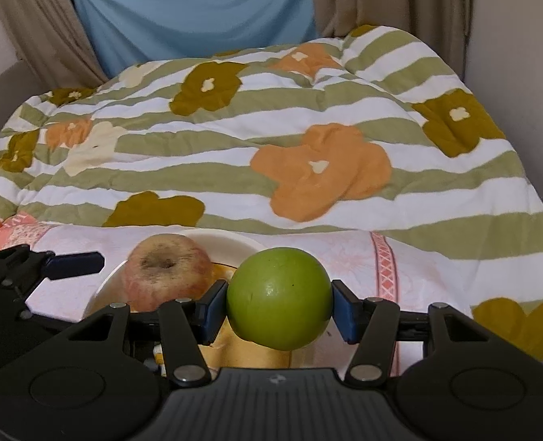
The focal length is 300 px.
From the camera's viewpoint, the farther of point column 312, row 25 and point column 523, row 327 is point column 312, row 25.
The depth of point column 449, row 72 is 658mm.
Point column 32, row 200 appears at a camera distance of 763mm.
The straight-line distance between point column 32, row 200 and point column 312, row 25 is 1306mm.
The segment joining point column 523, row 327 and point column 162, row 202 has a length of 703mm.
Point column 395, row 287 has a depth from the camera of 218mm.
Between point column 47, row 108 and point column 162, row 202, the lens is nearest to point column 162, row 202.
Point column 449, row 72 and point column 47, row 108 are 1574mm apart.
